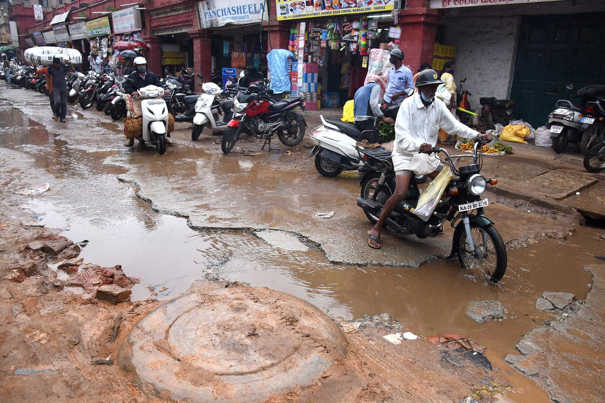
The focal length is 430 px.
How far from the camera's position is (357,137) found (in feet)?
22.6

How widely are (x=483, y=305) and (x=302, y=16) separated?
10.9 meters

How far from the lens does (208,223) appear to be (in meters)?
4.91

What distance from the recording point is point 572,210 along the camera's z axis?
5.58m

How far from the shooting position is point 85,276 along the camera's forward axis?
372 centimetres

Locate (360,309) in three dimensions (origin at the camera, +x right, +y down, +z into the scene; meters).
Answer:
(0.45, 0.84, 3.35)

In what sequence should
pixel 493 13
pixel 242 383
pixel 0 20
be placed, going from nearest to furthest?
1. pixel 242 383
2. pixel 493 13
3. pixel 0 20

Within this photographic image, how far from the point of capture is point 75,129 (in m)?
11.1

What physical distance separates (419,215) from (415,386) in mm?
1945

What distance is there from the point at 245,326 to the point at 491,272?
228 centimetres

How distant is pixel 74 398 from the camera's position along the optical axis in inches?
89.3

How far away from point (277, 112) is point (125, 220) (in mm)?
4829

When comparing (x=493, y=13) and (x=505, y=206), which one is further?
(x=493, y=13)

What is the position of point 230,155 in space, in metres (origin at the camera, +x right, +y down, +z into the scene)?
(-1.46, -0.92, 8.70)

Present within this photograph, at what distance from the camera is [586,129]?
24.7ft

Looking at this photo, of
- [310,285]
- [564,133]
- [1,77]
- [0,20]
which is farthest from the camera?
[0,20]

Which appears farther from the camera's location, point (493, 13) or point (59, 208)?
point (493, 13)

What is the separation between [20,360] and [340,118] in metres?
10.7

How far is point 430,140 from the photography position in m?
4.32

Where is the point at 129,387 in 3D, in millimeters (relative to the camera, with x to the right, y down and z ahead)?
(-941, 1013, 2336)

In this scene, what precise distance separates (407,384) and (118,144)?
337 inches

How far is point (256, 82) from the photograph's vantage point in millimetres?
10688

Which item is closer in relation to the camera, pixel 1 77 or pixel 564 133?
pixel 564 133
